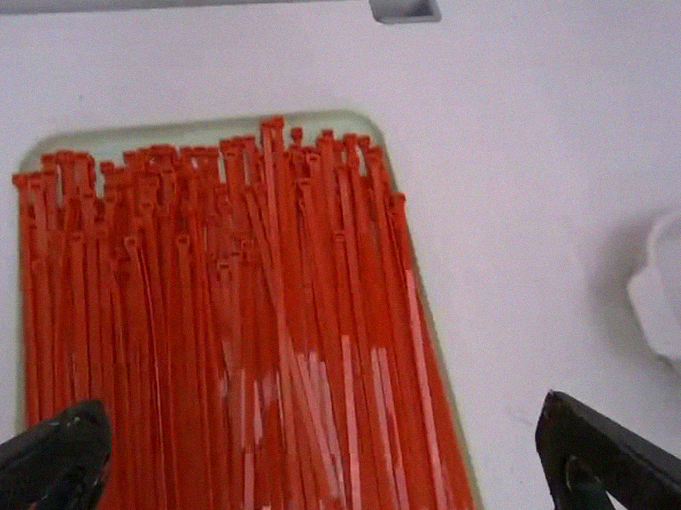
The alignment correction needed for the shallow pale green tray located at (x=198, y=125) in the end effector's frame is 9.5 cm left and 1.2 cm up.
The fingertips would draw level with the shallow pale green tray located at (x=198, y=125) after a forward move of 27.5 cm.
